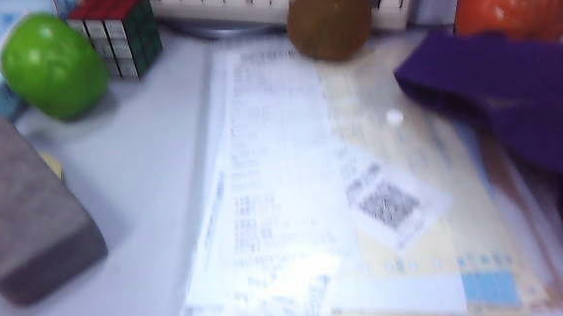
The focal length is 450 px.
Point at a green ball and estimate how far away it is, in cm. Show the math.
Position in the image: (52, 66)
Edge pixels: (28, 101), (79, 33)
Apparent size = √((79 - 28)² + (101 - 33)²) = 85 px
Actual size ≈ 6.7 cm
Depth = focal length × actual size / apparent size = 450 × 6.7 / 85 = 35.5 cm
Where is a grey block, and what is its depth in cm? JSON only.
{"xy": [32, 237], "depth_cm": 26.0}
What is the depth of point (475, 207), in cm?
27.1
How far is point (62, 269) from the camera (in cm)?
27.0
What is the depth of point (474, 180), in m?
0.285
